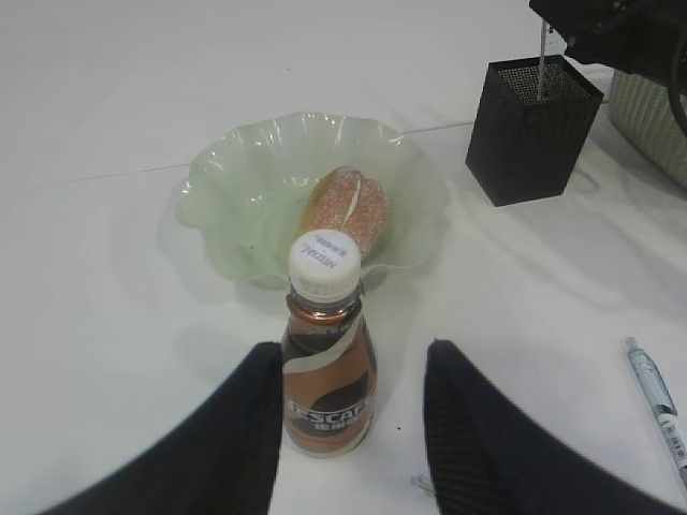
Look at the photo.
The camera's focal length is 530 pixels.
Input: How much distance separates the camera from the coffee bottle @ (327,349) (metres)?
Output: Its depth is about 0.26 m.
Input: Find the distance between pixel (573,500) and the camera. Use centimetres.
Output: Roughly 6 cm.
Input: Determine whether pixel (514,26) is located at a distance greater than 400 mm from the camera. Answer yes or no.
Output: yes
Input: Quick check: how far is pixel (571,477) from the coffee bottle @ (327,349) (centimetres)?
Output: About 19 cm, straight-line.
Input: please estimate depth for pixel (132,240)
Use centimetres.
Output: Somewhere near 46 cm.
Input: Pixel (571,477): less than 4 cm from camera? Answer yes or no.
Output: no
